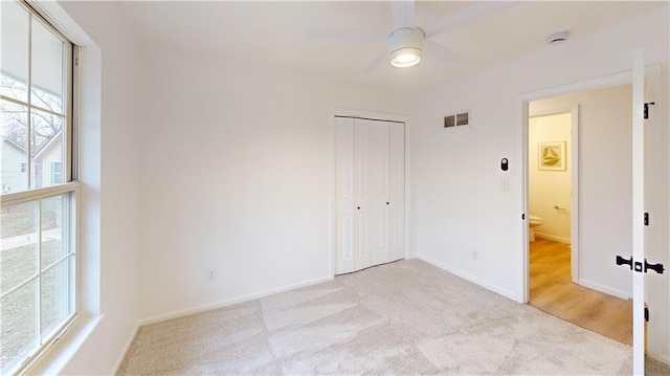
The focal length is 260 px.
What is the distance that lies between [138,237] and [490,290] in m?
3.51

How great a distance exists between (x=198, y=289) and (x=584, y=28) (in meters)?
3.92

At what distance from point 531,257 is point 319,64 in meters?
4.12

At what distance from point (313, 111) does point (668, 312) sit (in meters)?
3.30

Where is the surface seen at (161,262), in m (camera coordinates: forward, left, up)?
(2.35, 1.54, -0.66)

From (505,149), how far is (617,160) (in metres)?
1.16

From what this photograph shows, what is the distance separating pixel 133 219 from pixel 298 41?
77.9 inches

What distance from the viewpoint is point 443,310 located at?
98.3 inches

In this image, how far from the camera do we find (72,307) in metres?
1.44

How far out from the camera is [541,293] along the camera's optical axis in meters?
2.80

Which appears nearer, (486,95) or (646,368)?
(646,368)

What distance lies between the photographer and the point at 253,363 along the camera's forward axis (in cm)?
182

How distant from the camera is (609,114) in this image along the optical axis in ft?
9.18

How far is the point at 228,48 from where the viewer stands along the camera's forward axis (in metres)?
2.36

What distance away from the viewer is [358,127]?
11.2ft

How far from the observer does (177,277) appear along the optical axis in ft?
7.89

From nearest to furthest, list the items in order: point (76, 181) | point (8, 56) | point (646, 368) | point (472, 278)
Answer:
point (8, 56) → point (76, 181) → point (646, 368) → point (472, 278)

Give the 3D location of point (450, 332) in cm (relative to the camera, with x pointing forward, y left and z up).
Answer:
(215, -95, -118)

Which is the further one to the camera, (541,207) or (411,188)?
(541,207)

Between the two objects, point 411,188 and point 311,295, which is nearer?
point 311,295

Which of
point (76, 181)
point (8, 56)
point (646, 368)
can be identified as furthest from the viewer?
point (646, 368)

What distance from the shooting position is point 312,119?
9.91 feet

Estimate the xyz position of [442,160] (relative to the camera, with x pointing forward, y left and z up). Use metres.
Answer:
(3.49, -1.42, 0.36)
